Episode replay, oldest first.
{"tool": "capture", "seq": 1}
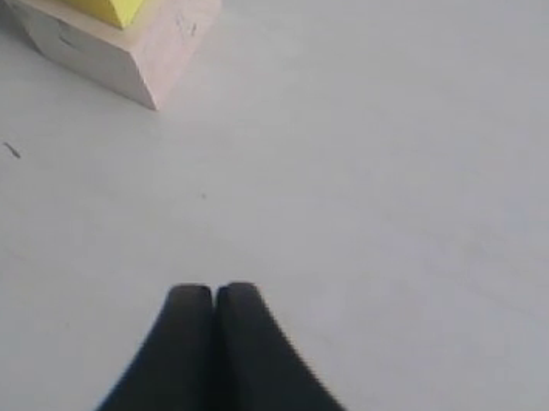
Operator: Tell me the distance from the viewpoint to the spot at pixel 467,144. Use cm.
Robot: 41.8 centimeters.
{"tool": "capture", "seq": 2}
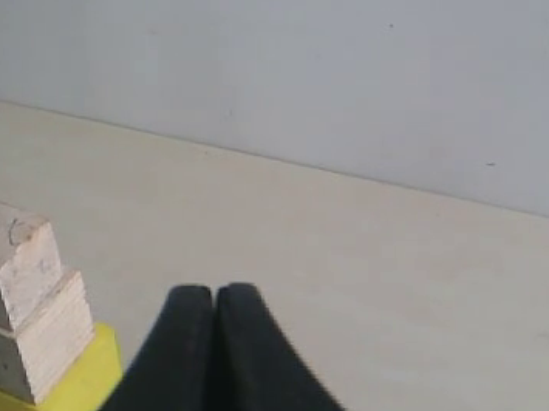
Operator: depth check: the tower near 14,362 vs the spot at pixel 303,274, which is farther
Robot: The spot at pixel 303,274.
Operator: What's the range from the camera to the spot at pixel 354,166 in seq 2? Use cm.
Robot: 74.8 centimeters.
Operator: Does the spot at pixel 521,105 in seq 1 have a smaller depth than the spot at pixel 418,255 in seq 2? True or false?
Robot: True.
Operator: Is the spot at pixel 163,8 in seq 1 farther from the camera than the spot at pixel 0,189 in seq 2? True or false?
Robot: False.
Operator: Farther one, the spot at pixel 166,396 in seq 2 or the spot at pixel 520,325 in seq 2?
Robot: The spot at pixel 520,325 in seq 2.
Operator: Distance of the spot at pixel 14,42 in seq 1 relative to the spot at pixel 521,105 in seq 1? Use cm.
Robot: 29.5 centimeters.
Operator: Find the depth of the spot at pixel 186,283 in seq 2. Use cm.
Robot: 64.2 centimeters.
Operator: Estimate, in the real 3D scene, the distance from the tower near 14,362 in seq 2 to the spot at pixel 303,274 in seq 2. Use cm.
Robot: 31.9 centimeters.
